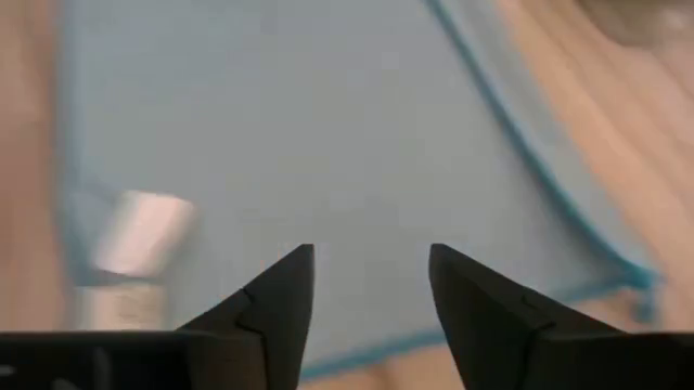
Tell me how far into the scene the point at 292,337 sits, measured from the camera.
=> 7.7 cm.
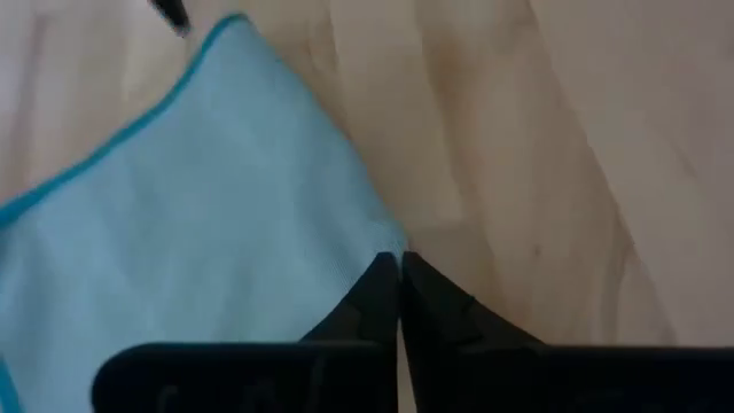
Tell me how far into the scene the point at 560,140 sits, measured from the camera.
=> 14.3 cm.
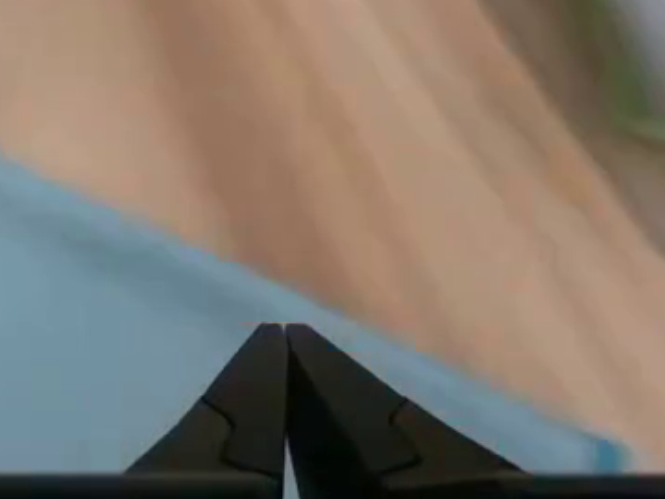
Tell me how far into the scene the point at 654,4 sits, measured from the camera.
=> 18.2 cm.
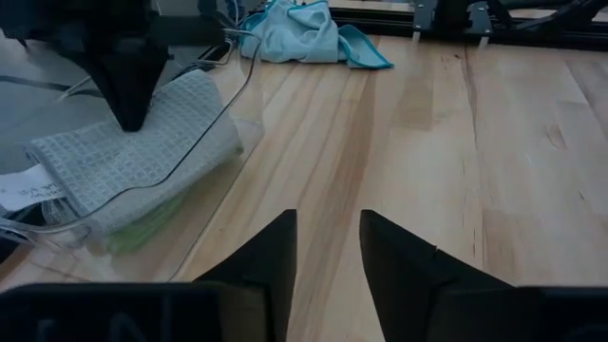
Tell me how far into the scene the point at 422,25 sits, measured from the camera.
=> 52.4 cm.
